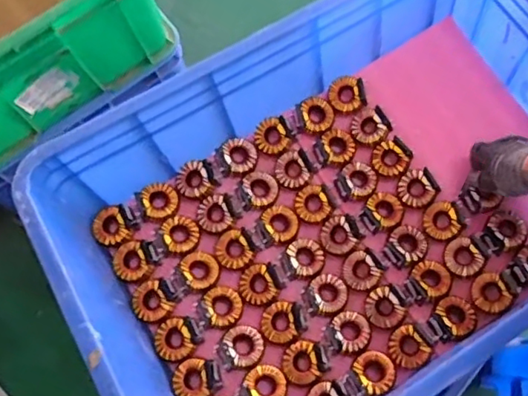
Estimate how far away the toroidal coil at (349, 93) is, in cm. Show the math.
Edge pixels: (326, 95), (365, 95)
Physical span ≈ 5.3 cm
Apparent span = 365 - 326 = 39 px
Focal length ≈ 580 px
Distance from the camera = focal length * physical span / apparent span = 580 * 5.3 / 39 = 78.8 cm
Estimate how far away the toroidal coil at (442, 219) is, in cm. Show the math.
Edge pixels: (421, 222), (462, 222)
Physical span ≈ 5.1 cm
Apparent span = 462 - 421 = 41 px
Distance from the camera = focal length * physical span / apparent span = 580 * 5.1 / 41 = 72.1 cm
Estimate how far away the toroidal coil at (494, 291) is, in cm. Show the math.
Edge pixels: (477, 276), (502, 314)
Physical span ≈ 5.3 cm
Apparent span = sqrt((502 - 477)^2 + (314 - 276)^2) = 45 px
Distance from the camera = focal length * physical span / apparent span = 580 * 5.3 / 45 = 68.3 cm
